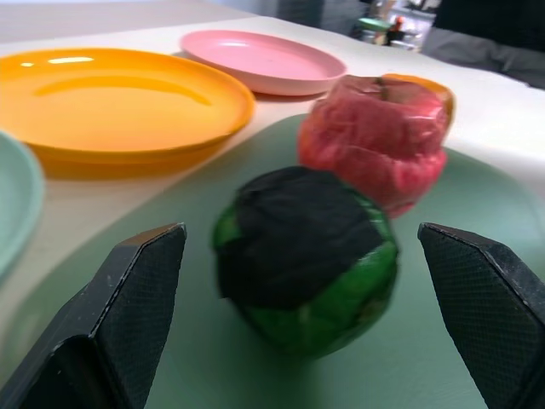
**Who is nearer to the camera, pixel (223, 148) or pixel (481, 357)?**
pixel (481, 357)

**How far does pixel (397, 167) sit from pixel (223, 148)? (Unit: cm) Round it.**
13 cm

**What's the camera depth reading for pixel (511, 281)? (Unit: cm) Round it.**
7 cm

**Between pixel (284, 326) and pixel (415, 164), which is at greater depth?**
pixel (415, 164)

